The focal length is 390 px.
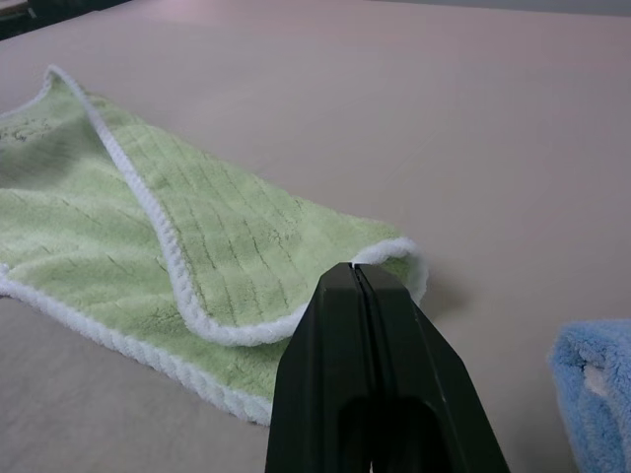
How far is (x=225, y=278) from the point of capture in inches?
6.96

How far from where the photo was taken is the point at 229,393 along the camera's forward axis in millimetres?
155

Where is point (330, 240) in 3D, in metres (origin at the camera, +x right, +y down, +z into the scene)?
(0.009, 0.002, 0.175)

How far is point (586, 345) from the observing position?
0.11m

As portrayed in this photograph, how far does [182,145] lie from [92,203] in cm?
7.0

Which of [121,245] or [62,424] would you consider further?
[121,245]

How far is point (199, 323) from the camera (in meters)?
0.16

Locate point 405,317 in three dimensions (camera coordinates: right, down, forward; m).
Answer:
(0.017, 0.014, 0.069)

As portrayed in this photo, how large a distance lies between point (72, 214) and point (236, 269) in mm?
121

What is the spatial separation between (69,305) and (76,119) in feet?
0.62

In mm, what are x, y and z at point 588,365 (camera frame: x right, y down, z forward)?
(79, 36, 109)

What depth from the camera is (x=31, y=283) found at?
20.0cm

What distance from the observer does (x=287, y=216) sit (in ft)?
0.69

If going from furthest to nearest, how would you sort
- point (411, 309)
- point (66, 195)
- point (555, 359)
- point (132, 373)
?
1. point (66, 195)
2. point (132, 373)
3. point (555, 359)
4. point (411, 309)

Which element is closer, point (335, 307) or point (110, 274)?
point (335, 307)

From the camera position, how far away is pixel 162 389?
16.4cm

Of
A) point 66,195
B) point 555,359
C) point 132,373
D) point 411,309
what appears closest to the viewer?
point 411,309

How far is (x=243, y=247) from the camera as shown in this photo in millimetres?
194

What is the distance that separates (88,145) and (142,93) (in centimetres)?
11.1

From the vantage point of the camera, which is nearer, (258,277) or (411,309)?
(411,309)

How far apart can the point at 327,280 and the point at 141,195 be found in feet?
0.59

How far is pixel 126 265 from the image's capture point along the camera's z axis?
0.656ft

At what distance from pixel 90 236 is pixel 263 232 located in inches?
4.08
